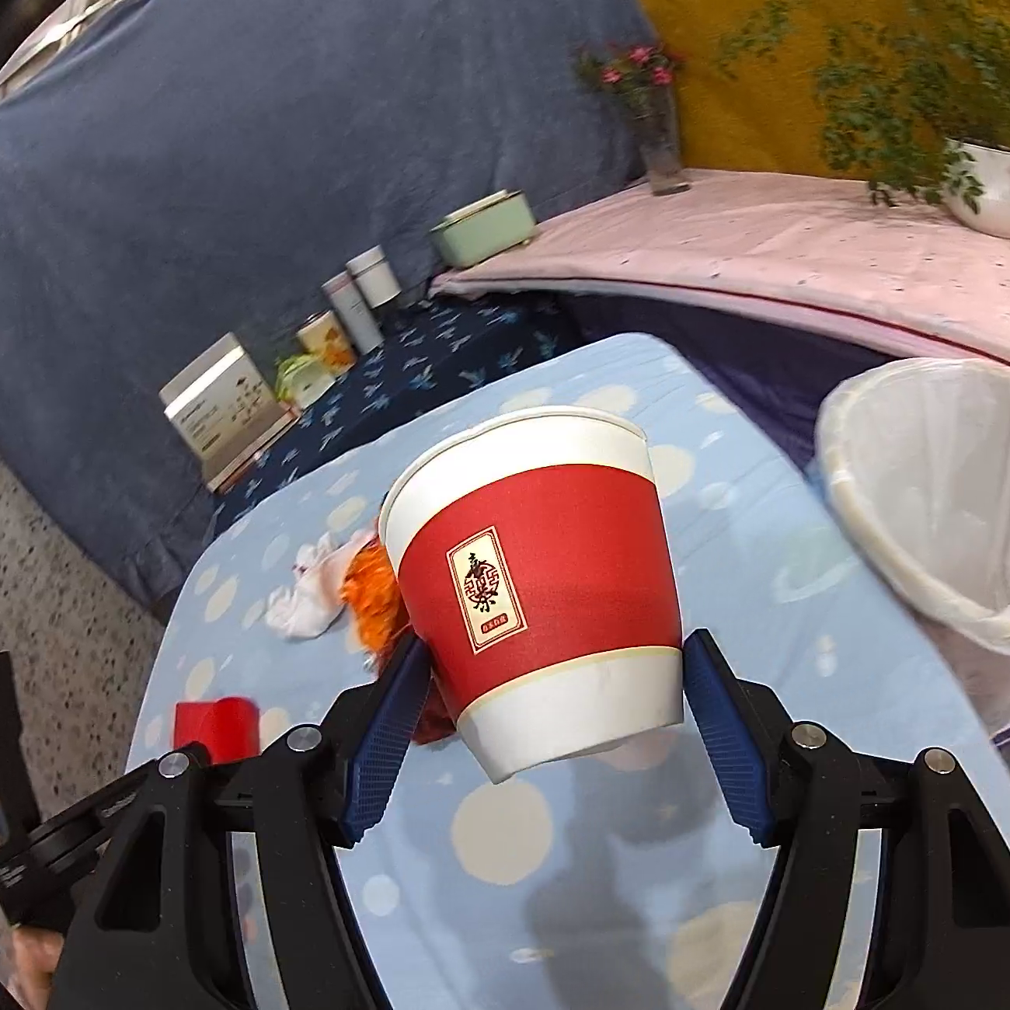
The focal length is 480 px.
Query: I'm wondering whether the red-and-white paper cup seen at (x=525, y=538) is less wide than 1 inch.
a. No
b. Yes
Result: a. No
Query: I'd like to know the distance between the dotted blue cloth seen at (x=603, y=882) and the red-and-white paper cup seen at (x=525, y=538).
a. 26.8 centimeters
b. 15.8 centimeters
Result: b. 15.8 centimeters
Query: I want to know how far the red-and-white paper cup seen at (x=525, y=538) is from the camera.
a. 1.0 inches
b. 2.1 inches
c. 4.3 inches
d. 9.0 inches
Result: c. 4.3 inches
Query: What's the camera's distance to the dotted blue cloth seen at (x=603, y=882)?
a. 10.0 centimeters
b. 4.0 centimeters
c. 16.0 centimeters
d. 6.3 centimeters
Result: c. 16.0 centimeters
